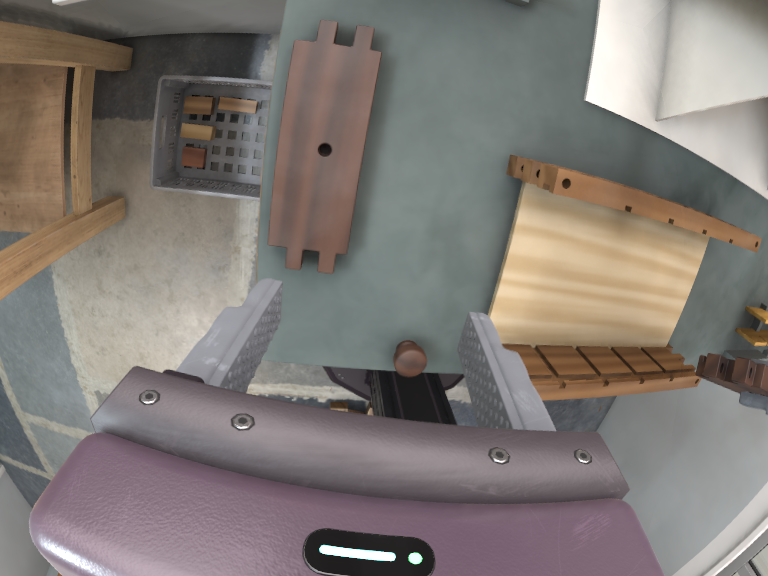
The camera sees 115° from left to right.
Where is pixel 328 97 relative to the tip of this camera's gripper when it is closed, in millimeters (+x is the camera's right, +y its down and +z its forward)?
(-31, -135, 62)

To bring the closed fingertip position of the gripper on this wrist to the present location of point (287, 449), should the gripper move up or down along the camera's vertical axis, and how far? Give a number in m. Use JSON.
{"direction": "down", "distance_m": 0.016}

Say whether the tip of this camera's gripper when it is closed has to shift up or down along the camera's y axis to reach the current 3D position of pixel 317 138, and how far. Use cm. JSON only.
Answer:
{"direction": "up", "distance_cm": 11.0}

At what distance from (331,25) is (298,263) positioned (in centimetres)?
16.7

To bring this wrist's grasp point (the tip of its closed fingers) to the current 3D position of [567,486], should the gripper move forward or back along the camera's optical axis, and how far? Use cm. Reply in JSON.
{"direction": "back", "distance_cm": 10.1}

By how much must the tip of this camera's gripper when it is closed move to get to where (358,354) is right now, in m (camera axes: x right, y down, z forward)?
(-0.017, 0.046, 0.166)

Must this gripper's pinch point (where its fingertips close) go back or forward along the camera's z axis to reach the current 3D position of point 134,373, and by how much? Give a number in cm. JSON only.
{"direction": "back", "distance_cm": 9.4}

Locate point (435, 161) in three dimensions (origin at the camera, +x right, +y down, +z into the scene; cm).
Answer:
(3.7, -9.2, 26.7)

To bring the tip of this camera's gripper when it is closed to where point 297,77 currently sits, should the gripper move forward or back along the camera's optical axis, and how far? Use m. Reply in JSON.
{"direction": "forward", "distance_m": 0.053}

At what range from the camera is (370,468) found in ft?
0.204

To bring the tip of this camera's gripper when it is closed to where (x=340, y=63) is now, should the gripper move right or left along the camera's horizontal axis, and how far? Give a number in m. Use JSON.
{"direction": "left", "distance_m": 0.023}

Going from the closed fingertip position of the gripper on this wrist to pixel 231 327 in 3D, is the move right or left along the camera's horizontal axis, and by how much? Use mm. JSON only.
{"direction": "left", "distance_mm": 44}

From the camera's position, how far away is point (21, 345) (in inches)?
45.52

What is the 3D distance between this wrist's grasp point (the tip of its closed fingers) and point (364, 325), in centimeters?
15.6

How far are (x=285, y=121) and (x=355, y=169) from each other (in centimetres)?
5.7

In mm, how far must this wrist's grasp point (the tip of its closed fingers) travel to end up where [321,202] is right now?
121

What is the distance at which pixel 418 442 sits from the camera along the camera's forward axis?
0.070 metres

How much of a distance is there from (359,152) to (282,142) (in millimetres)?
52

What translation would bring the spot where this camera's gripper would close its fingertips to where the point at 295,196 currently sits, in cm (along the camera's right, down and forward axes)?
(-5.5, -7.4, 8.7)

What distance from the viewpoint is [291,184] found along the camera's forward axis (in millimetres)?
247
